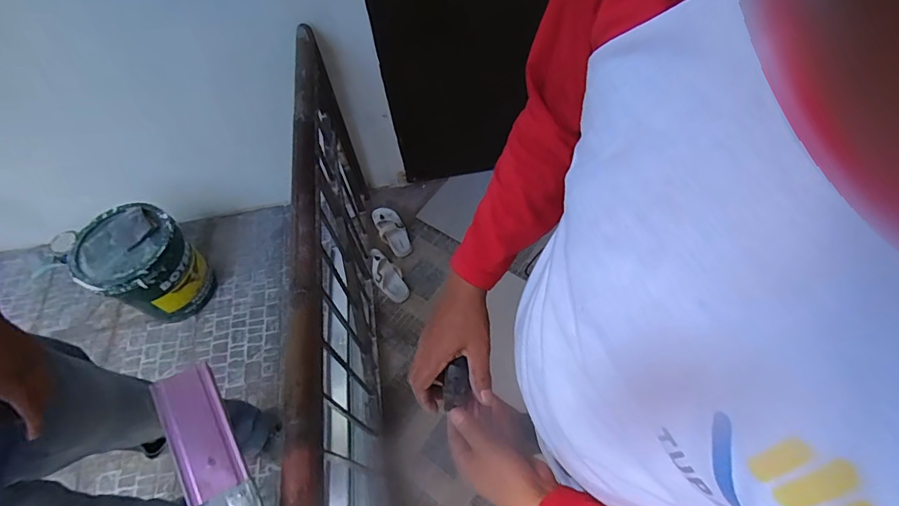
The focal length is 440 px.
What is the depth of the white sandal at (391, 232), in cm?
173.1
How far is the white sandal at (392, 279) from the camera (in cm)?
163.6
